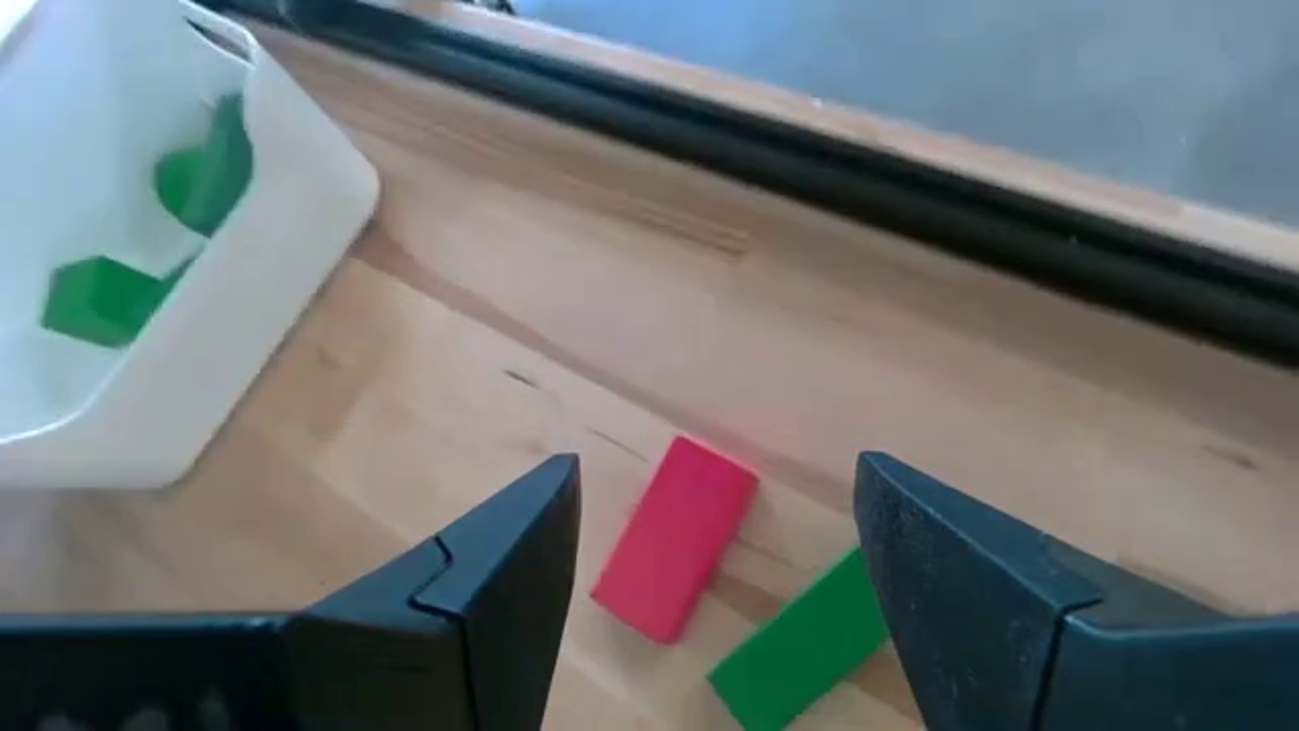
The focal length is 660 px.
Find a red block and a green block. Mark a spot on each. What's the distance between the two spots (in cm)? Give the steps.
Red block: at (687, 516), depth ≈ 21.4 cm
Green block: at (827, 630), depth ≈ 19.3 cm
Gap in the image plane ≈ 5.0 cm
Depth gap = 21.4 - 19.3 = 2.1 cm
Straight-line distance = √(gap in the image plane² + depth gap²) = √(5.0² + 2.1²) = 5.4 cm
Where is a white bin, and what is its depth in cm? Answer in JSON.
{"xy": [114, 80], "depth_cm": 30.6}
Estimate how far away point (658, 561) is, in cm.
21.2
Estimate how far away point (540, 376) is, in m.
0.259
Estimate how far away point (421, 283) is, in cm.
29.0
